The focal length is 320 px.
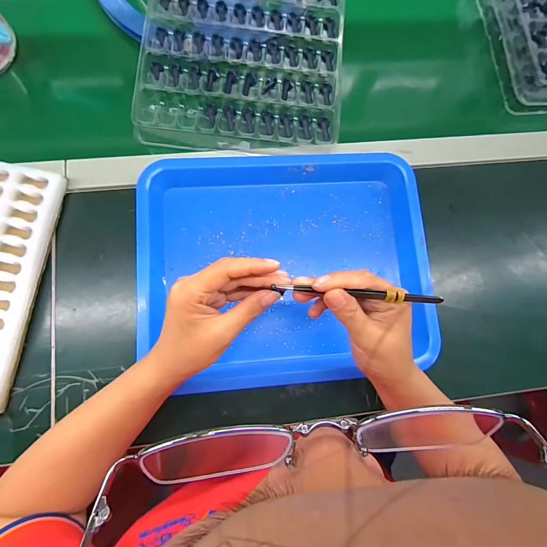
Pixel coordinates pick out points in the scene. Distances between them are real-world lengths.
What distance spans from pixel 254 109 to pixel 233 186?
0.102 meters

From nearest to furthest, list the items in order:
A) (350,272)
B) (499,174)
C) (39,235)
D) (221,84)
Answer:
1. (350,272)
2. (39,235)
3. (221,84)
4. (499,174)

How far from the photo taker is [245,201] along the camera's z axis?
398 millimetres

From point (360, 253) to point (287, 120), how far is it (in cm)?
19.2

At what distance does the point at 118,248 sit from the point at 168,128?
0.525ft

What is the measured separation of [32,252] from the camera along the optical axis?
0.351 m

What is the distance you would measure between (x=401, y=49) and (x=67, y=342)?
1061 mm

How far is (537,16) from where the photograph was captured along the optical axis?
444 millimetres

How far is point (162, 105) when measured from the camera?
1.301 ft

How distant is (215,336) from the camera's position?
10.22 inches

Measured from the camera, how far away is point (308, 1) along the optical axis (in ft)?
1.401

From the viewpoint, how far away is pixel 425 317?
36.4 centimetres

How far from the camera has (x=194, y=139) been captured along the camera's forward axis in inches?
15.68

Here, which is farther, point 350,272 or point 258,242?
point 258,242

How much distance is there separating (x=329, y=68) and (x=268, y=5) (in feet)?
0.389

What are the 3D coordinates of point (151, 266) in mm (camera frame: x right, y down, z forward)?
(-137, -8, 355)

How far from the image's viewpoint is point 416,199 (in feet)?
1.256

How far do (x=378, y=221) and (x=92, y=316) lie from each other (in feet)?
1.194

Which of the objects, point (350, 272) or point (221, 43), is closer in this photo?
point (350, 272)

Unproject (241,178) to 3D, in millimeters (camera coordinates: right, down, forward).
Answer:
(-40, -118, 394)

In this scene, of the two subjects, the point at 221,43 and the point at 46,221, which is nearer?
the point at 46,221

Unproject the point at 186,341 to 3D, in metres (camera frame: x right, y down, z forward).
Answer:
(-0.070, 0.055, 0.257)

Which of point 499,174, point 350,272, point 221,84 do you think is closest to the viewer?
point 350,272
